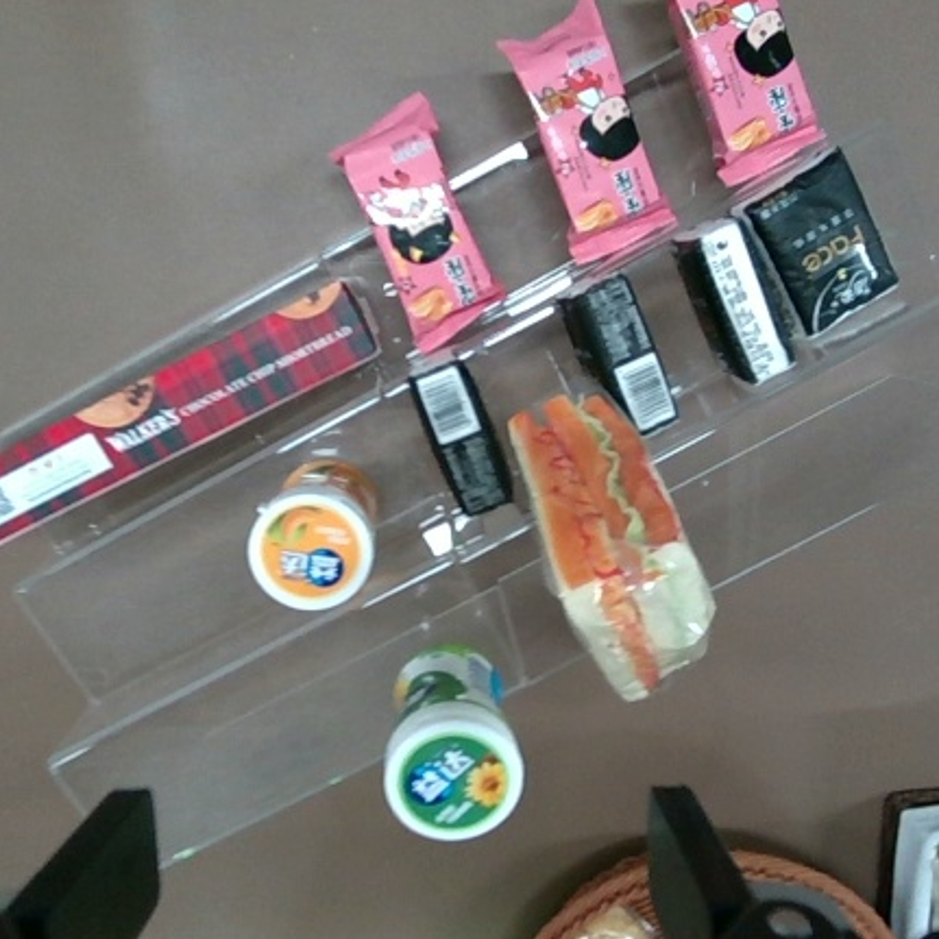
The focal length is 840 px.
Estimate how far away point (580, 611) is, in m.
0.301
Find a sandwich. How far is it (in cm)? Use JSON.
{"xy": [624, 569], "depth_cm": 29.8}
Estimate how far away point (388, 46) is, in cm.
48.1
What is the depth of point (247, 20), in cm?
47.6
